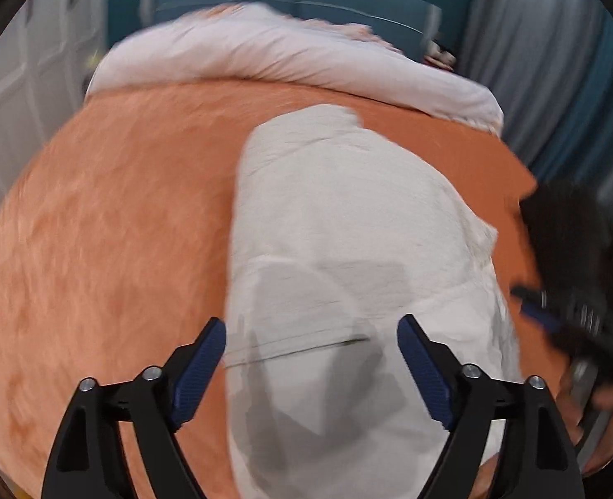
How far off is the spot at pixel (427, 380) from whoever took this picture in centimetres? 7.4 cm.
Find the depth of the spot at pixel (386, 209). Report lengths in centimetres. 18.3 cm.
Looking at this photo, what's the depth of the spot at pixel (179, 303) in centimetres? 23.7 cm.
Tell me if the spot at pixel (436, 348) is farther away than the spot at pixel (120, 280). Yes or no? No.
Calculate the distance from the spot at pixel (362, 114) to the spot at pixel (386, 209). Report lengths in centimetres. 52.4 cm.
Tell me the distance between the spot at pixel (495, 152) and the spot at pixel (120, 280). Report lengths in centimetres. 109.1 cm.
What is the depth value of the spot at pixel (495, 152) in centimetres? 69.8 cm.
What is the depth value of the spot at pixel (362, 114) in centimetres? 58.9 cm.
